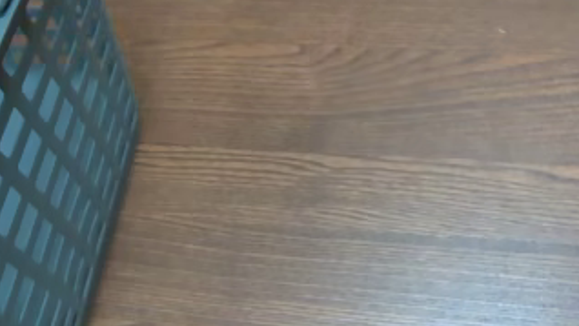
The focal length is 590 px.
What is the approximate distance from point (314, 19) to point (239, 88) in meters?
0.109

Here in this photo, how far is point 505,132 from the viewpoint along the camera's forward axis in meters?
0.525

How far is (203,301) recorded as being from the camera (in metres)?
0.482

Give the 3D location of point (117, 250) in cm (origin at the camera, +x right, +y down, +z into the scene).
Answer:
(-14.6, 7.4, 51.0)

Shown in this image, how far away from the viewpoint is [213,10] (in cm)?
62.4

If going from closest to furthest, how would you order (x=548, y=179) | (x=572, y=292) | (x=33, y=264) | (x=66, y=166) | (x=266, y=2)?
(x=33, y=264) < (x=66, y=166) < (x=572, y=292) < (x=548, y=179) < (x=266, y=2)

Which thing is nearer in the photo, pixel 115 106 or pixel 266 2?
pixel 115 106

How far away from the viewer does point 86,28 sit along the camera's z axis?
1.302 ft

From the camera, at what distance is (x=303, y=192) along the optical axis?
0.517 meters

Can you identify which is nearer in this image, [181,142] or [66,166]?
[66,166]

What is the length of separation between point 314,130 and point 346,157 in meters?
0.041

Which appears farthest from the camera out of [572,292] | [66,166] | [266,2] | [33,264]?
[266,2]

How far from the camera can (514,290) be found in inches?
18.17

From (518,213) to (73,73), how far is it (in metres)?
0.361

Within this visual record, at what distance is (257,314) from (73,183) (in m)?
0.176

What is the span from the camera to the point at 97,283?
48.7 cm

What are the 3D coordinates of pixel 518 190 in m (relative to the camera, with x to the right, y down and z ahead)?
(0.196, 0.023, 0.499)

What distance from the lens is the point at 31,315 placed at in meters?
0.359

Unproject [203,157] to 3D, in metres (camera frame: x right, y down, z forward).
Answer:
(-0.078, -0.005, 0.543)

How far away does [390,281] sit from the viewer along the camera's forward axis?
474 millimetres

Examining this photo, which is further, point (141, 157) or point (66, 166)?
point (141, 157)

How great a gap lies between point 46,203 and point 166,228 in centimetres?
16.4

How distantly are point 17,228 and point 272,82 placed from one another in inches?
11.93
